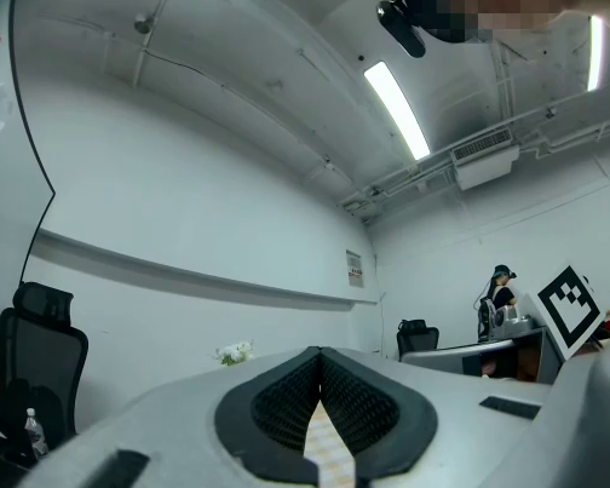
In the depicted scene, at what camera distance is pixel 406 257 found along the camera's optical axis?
105.68 inches

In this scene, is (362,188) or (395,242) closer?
(362,188)

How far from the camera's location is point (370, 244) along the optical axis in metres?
3.228

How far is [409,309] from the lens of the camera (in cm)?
241.0

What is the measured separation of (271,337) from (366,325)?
5.042ft

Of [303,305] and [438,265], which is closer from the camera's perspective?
[303,305]

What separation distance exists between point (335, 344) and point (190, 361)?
1609mm

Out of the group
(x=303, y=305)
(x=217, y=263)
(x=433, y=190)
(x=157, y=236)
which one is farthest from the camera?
(x=433, y=190)

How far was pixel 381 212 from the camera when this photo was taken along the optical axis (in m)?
3.129

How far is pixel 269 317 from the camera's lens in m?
1.597

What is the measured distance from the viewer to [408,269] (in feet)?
8.560

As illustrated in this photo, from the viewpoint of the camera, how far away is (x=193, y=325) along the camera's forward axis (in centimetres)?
115.3

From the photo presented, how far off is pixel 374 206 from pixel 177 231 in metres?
2.793

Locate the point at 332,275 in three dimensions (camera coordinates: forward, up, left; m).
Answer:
(2.179, -0.384, -0.331)

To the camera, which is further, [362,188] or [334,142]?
[362,188]

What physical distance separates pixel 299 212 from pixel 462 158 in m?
2.175

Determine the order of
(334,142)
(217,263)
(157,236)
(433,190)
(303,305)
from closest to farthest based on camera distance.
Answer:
(157,236), (217,263), (303,305), (334,142), (433,190)

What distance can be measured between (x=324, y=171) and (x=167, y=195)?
191.1 centimetres

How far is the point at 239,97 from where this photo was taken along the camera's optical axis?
140.5cm

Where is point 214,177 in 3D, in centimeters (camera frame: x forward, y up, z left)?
(152.5, 60.4, 81.1)

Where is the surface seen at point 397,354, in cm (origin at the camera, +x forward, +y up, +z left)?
(230.1, -168.2, -140.7)

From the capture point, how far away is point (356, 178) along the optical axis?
2.670m

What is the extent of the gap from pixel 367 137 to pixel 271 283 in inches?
82.75
